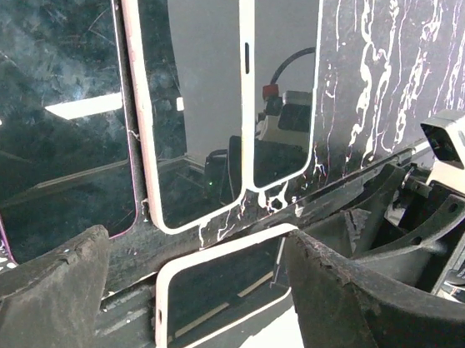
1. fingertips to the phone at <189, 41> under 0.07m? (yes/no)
no
